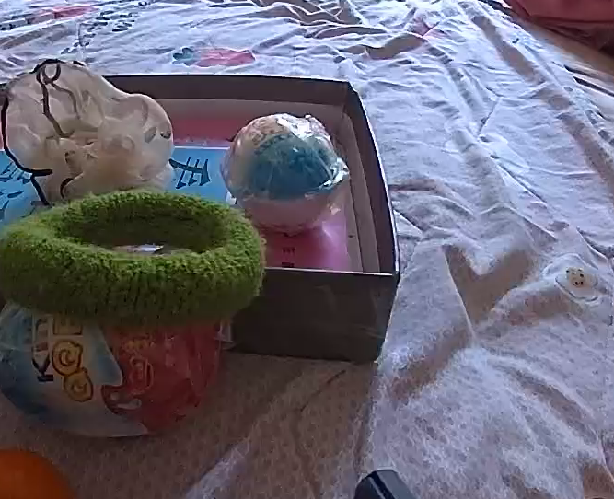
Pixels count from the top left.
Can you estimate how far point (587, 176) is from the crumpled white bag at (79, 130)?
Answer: They're about 34.4 centimeters apart.
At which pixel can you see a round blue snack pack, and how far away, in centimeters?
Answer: (285, 165), 22.9 centimeters
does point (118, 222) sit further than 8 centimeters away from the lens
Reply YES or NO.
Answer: YES
